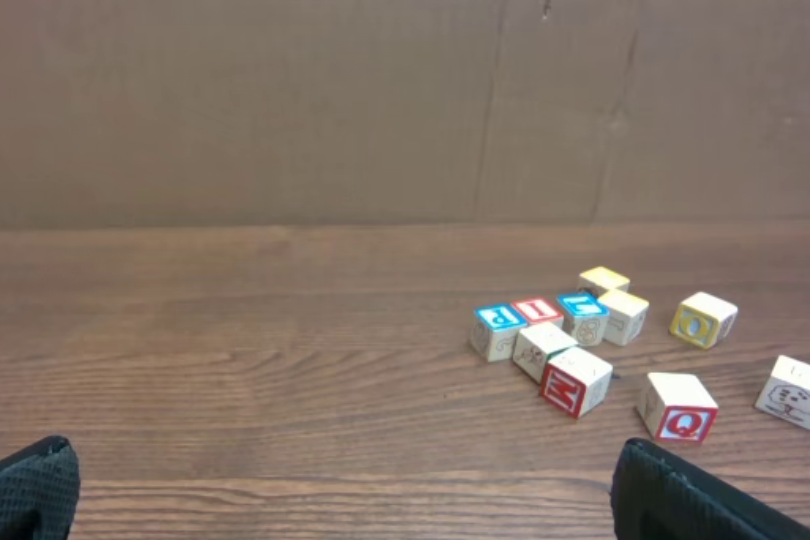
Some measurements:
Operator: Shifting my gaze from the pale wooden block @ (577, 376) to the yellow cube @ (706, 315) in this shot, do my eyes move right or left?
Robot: right
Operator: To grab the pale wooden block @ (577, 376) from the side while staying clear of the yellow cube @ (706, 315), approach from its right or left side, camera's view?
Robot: left
